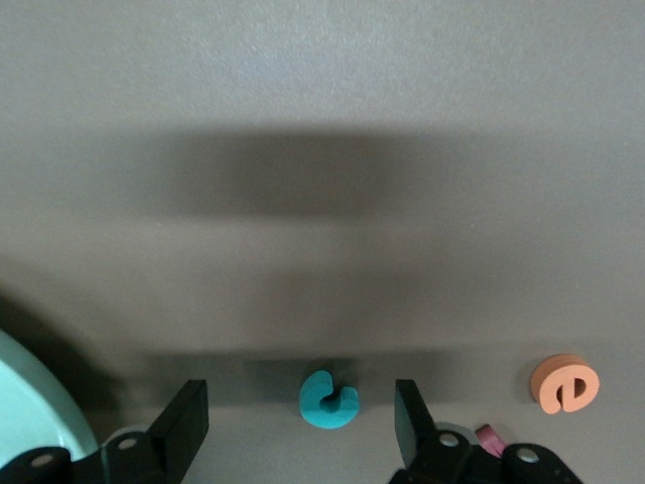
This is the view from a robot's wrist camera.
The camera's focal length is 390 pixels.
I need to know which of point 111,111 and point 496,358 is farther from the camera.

Point 496,358.

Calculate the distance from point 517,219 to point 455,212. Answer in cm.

2.4 cm.

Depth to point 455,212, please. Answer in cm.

14.4 cm.

